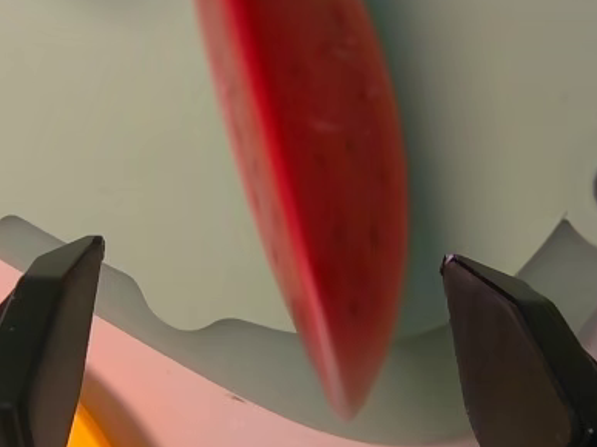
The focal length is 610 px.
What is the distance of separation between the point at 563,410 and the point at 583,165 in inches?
3.93

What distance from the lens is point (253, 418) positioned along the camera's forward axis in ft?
0.717

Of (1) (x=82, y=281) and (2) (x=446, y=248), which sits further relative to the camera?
(2) (x=446, y=248)

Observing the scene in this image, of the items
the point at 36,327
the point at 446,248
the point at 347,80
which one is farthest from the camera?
the point at 446,248

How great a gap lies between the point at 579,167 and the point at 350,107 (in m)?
0.067

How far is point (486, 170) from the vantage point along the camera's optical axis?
0.178 metres

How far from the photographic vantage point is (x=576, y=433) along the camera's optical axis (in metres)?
0.081

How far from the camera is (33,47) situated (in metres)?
0.231

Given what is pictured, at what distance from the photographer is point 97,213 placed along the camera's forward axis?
9.08 inches

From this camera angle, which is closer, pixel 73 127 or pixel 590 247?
pixel 590 247

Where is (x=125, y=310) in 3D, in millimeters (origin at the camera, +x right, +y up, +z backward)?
(-68, -34, -233)

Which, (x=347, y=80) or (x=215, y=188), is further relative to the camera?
(x=215, y=188)

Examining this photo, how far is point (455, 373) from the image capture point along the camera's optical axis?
0.192 m

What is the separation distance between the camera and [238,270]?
211 millimetres

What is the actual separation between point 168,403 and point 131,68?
5.04 inches

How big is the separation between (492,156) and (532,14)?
1.49 inches

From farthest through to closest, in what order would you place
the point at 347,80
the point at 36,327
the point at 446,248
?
the point at 446,248, the point at 347,80, the point at 36,327

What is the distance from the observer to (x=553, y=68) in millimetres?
168

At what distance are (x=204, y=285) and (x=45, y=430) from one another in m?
0.131

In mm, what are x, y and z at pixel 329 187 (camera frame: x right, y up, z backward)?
(6, 8, -137)

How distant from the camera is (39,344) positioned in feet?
0.281

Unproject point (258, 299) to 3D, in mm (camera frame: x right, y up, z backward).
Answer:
(-14, -26, -209)

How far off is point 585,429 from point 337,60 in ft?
0.296
